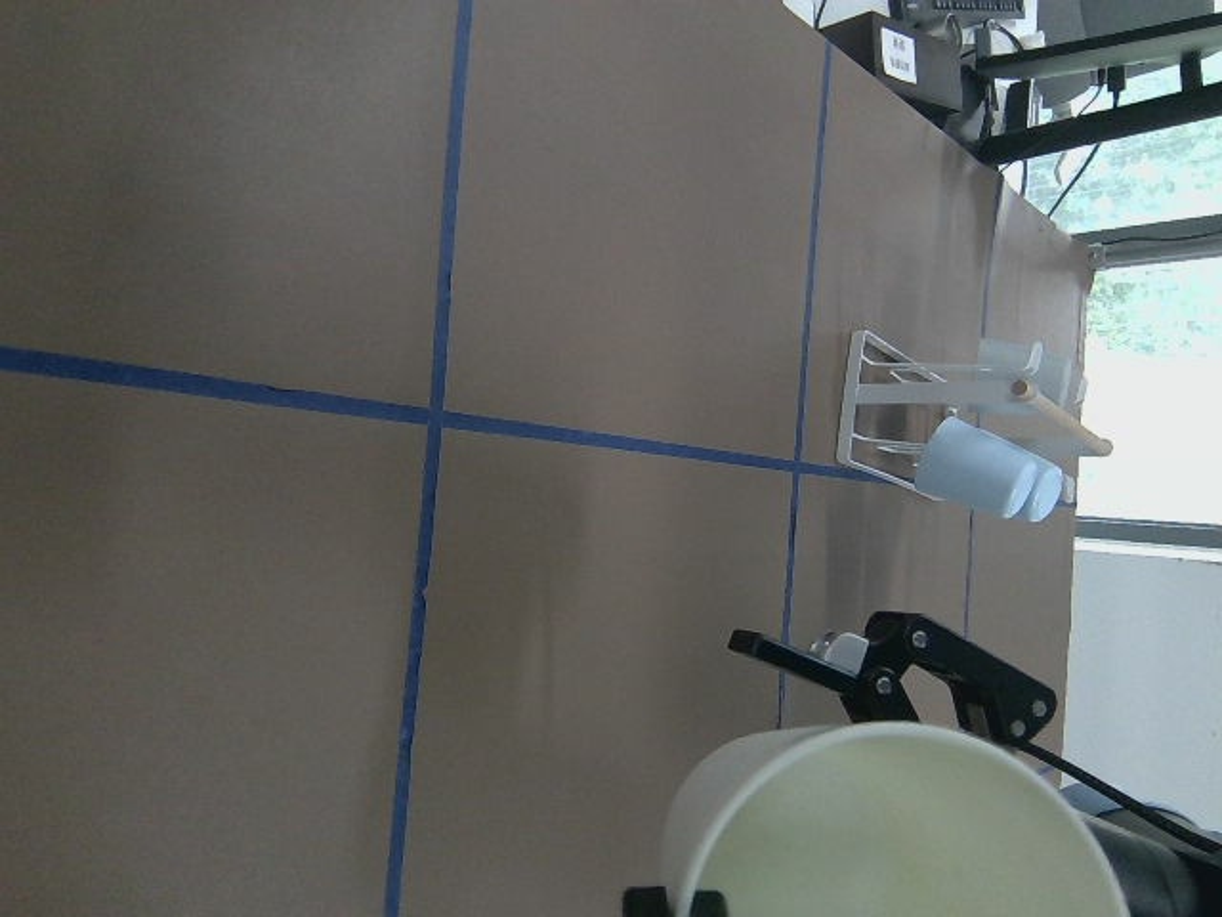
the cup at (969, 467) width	4 inches.
